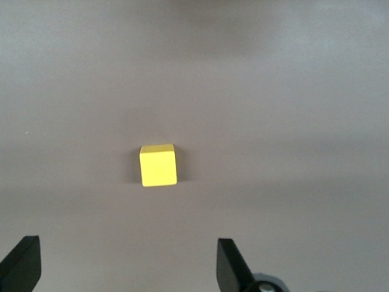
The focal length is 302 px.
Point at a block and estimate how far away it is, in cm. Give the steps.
Position in the image: (158, 165)
Opposite edges: (139, 167), (176, 163)
Span in pixels = sqrt((176 - 139)**2 + (167 - 163)**2) = 37 px
Actual span ~ 5.3 cm
Distance = focal length * actual span / span in pixels = 302 * 5.3 / 37 = 43.3 cm
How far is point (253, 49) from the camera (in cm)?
43.6
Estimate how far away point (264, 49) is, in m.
0.436
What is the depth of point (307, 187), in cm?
47.4
